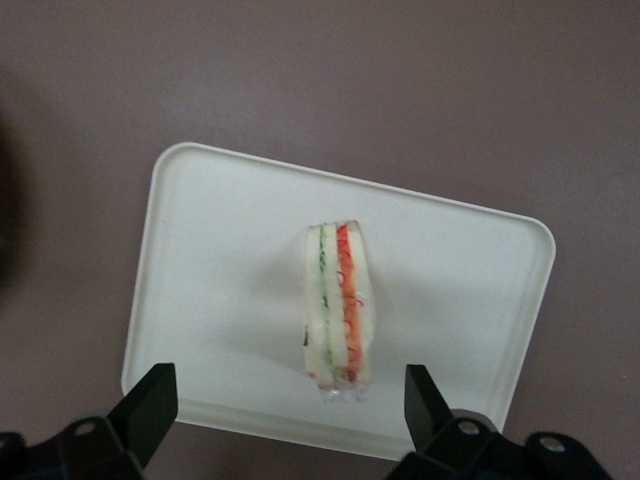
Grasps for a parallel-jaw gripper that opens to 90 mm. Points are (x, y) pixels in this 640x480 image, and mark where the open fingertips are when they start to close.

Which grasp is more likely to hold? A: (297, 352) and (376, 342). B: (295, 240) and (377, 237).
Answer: A

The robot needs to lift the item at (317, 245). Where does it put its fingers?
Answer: [[295, 324], [379, 315]]

